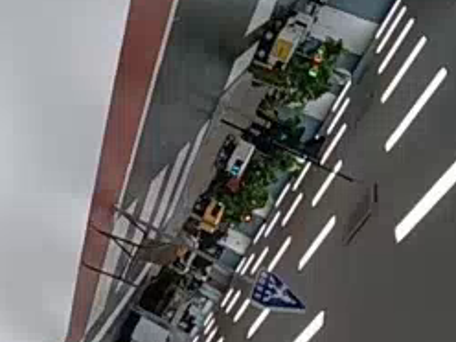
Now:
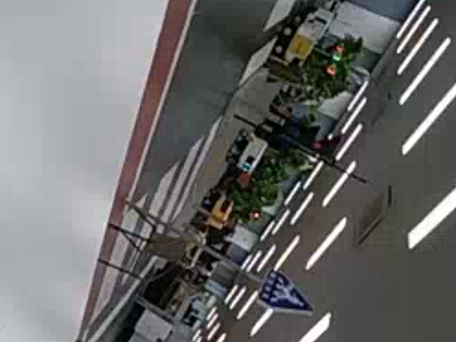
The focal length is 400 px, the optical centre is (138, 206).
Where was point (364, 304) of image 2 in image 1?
[357, 300]
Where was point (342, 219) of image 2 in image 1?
[331, 219]
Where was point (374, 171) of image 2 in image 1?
[359, 170]
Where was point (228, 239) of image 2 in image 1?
[221, 243]
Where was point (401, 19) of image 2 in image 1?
[379, 20]
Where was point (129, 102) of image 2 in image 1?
[99, 99]
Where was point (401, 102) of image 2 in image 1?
[383, 100]
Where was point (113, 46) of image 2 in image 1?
[77, 45]
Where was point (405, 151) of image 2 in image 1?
[388, 148]
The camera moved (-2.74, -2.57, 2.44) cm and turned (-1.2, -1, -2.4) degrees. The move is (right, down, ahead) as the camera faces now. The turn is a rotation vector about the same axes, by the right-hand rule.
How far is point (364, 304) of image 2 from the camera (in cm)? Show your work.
Same point in image 1: (357, 300)
Lens distortion: small
Without the rotation = (357, 300) rotated by (1.2, 1, 2.4) degrees = (361, 301)
Shift in x = 361 - 364 = -3 px, too small to triangulate
Estimated depth ≈ 442.1 cm
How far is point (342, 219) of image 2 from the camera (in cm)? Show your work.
Same point in image 1: (331, 219)
Lens distortion: small
Without the rotation = (331, 219) rotated by (1.2, 1, 2.4) degrees = (339, 219)
Shift in x = 339 - 342 = -3 px, too small to triangulate
Estimated depth ≈ 666.5 cm
